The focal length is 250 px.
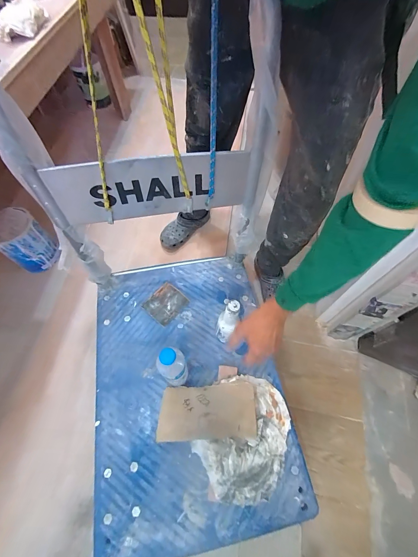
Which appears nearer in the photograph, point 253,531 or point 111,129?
point 253,531

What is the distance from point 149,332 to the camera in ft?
2.440

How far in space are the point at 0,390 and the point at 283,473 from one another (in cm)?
88.9

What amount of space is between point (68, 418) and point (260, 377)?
0.605 metres

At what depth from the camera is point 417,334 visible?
552mm

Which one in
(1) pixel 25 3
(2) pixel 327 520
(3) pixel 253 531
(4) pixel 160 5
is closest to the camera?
(4) pixel 160 5

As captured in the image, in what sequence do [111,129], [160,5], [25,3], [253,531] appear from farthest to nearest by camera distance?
[111,129] → [25,3] → [253,531] → [160,5]

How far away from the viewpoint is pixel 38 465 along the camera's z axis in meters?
0.723

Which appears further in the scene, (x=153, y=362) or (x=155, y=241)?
(x=155, y=241)

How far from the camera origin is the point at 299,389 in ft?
2.620

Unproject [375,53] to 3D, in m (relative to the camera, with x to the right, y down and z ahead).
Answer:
(0.243, -0.328, 0.369)

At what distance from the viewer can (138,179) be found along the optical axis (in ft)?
1.649

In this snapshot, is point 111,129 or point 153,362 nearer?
point 153,362

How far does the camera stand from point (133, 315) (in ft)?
2.511

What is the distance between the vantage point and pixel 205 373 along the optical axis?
0.693m

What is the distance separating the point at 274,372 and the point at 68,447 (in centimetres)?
64.1

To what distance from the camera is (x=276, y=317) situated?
1.566 feet

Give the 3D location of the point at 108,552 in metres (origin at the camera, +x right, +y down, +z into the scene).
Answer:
(-0.205, 0.560, 0.521)

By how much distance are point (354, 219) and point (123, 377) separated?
64.1 centimetres

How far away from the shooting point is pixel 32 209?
0.920m

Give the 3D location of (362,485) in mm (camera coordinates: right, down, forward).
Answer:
(428, 579, 713)

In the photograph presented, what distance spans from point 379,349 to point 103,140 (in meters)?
1.749

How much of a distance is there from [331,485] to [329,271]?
67.8 cm
